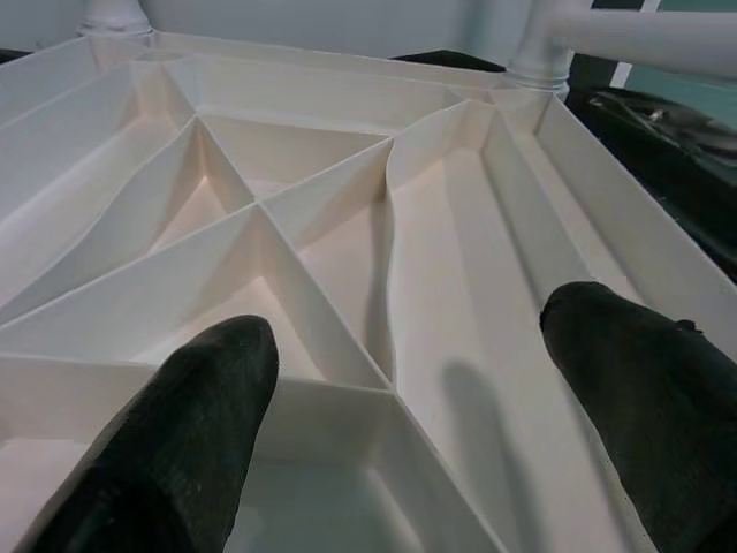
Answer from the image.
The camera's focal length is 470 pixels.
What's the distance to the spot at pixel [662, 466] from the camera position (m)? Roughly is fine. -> 0.07m
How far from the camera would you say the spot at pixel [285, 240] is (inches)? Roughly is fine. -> 6in
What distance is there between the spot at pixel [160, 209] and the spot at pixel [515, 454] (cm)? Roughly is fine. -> 17cm
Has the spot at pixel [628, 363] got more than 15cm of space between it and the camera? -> no
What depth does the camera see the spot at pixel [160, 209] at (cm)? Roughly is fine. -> 20cm
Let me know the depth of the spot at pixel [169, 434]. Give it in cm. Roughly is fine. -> 6cm
